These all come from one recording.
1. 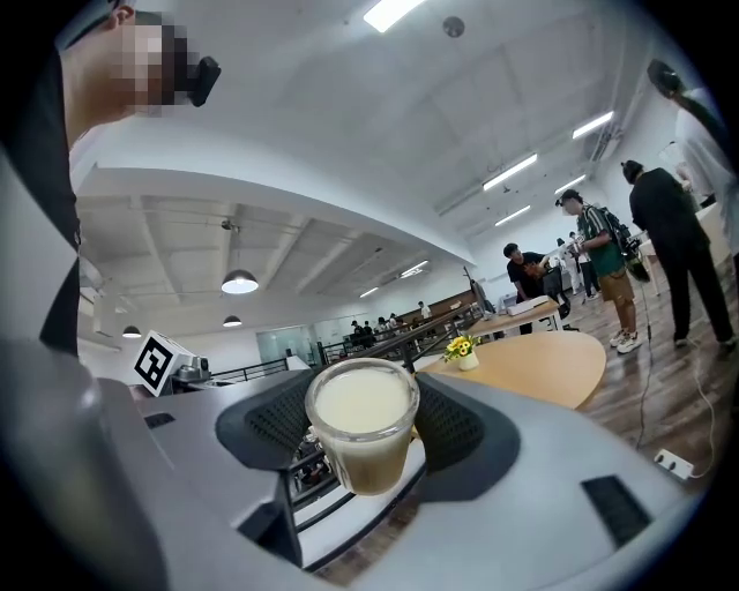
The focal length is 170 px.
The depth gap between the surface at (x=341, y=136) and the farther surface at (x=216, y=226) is 0.67 m.
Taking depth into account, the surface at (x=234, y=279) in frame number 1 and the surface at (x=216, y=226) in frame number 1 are 1.72 m apart.
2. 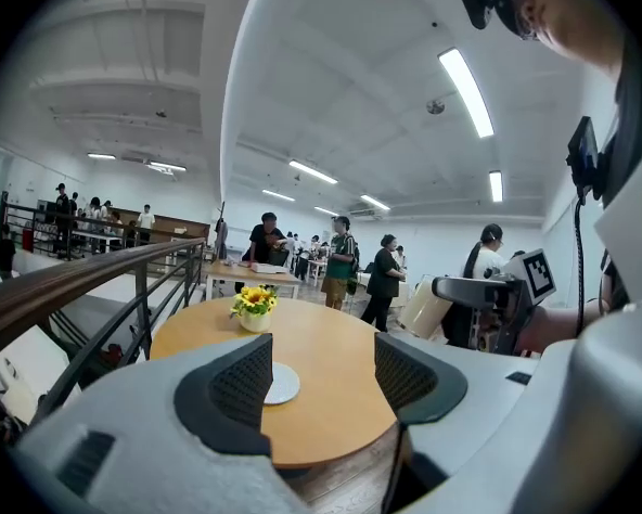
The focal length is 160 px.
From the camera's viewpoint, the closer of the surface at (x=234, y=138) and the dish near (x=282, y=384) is the dish near (x=282, y=384).
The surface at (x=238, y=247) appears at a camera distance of 5.98 m.
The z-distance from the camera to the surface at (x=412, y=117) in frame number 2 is 2.12 m.
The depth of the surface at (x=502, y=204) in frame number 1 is 4.37 m.
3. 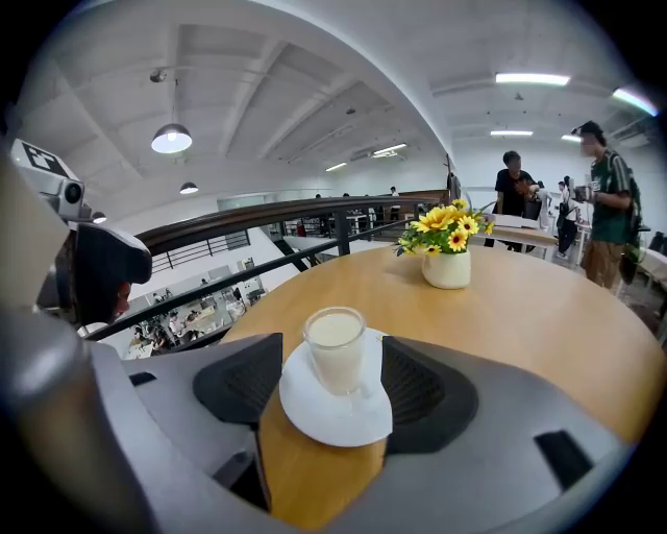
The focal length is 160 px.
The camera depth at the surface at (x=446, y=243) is 0.26 m.
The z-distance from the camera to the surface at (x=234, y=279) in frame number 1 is 2.00 m.
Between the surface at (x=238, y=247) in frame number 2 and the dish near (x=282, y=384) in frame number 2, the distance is 6.46 m.
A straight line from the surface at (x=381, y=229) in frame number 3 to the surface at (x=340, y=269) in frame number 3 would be 0.79 m long.
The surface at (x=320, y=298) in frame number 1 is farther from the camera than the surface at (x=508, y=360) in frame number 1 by 7.10 m.
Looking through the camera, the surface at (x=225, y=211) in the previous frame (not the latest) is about 5.66 m away.
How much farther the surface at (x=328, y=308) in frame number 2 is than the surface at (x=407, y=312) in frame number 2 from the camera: 0.90 m.
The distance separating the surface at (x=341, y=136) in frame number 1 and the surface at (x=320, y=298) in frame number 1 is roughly 6.55 m.
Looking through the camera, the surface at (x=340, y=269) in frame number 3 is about 0.50 m away.
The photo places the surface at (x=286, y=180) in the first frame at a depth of 1.13 m.
